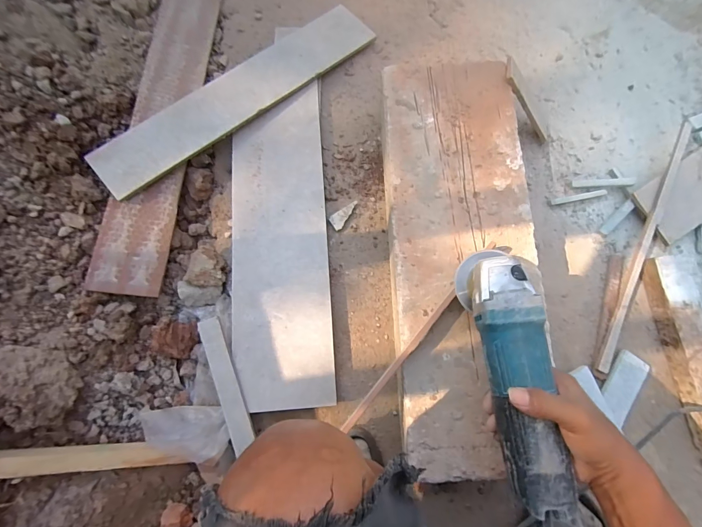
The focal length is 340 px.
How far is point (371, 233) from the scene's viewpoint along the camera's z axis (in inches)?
23.45

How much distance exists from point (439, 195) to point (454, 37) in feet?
1.308

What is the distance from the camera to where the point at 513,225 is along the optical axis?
18.87 inches

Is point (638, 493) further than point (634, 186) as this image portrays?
No

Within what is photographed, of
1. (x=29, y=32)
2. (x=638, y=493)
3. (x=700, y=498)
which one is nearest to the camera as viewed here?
(x=638, y=493)

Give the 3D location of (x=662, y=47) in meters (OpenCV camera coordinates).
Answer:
(0.616, -0.427, 0.659)

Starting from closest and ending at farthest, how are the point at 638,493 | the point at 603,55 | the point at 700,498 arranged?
1. the point at 638,493
2. the point at 700,498
3. the point at 603,55

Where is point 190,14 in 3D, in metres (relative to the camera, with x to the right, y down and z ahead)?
(-0.304, -0.473, 0.651)

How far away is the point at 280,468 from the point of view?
7.59 inches

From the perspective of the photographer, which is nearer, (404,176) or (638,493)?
(638,493)

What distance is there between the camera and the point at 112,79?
0.603 meters

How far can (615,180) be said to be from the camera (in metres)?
0.585

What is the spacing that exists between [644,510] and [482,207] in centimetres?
35.5

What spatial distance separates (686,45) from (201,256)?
1.008 meters

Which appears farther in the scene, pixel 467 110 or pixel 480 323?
pixel 467 110

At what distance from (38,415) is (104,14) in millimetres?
647

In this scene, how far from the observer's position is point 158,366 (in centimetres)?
54.3

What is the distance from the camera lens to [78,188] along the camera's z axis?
1.768 feet

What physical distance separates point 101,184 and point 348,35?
1.680 ft

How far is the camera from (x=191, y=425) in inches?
19.44

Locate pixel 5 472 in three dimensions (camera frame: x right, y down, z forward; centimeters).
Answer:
(-42.4, 25.7, 43.4)

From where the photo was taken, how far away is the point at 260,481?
0.191 meters

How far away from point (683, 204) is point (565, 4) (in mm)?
462
